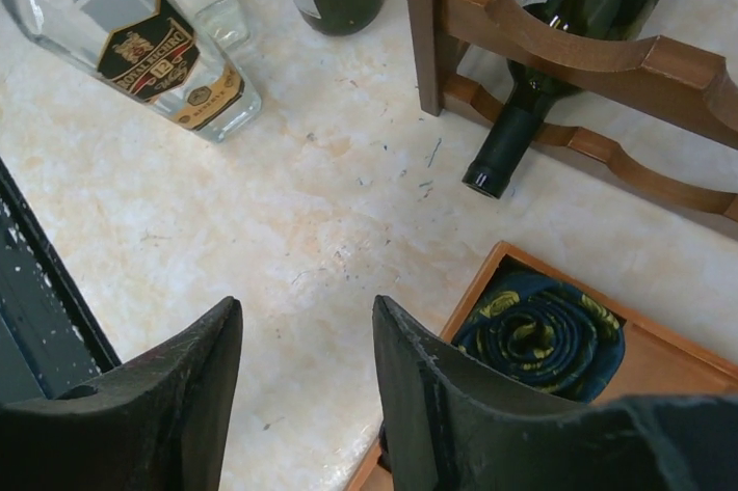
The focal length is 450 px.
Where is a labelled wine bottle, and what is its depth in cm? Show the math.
Pixel: (339, 14)
Opposite edges: (301, 14), (376, 14)
Apparent size = 376 - 301 = 75 px
Physical size: about 6.1 cm
Depth = focal length * physical size / apparent size = 450 * 6.1 / 75 = 36.6 cm
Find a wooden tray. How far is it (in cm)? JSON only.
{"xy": [669, 366], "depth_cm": 29.5}
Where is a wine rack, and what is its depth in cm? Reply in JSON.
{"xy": [657, 75], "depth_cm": 18.4}
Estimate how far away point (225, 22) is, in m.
0.41
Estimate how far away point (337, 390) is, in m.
0.36
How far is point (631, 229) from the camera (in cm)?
31.4
